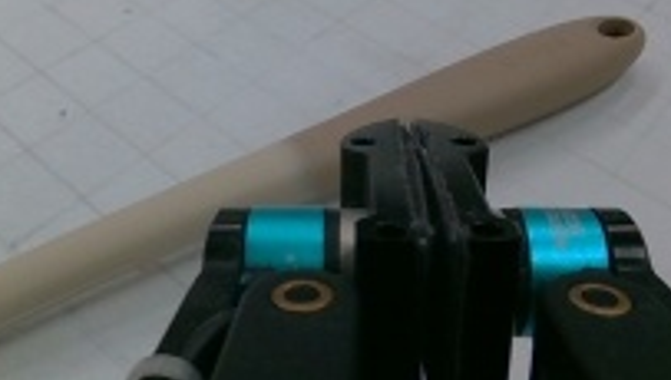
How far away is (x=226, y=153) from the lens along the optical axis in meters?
0.190

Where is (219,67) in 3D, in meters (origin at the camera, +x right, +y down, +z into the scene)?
(-0.034, -0.036, 0.211)

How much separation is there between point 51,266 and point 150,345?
0.092 ft

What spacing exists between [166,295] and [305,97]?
72 millimetres

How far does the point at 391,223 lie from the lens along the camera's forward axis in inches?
2.97

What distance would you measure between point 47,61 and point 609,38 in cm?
16.6

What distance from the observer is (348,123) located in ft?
0.596

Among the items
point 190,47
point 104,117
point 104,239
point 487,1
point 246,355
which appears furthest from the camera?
point 487,1

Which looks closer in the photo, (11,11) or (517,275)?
(517,275)

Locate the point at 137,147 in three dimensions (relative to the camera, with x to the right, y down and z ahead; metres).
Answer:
(-0.052, -0.012, 0.189)

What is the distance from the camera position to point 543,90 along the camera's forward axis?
19.4 cm

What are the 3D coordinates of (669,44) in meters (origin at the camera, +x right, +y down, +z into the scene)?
(0.108, -0.047, 0.230)

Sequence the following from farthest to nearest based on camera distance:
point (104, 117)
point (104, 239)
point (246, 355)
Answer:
point (104, 117)
point (104, 239)
point (246, 355)

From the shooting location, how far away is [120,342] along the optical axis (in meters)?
0.154

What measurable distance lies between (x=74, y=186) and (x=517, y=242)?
136mm

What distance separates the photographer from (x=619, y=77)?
0.714 ft

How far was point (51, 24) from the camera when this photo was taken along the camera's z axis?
0.722 feet

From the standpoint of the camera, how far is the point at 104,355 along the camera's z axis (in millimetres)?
152

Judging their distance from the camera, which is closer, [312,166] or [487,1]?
[312,166]

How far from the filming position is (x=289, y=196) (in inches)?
6.90

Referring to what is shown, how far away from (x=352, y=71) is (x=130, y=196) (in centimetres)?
7.5

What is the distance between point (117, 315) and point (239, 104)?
71 mm

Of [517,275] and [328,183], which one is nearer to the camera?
[517,275]
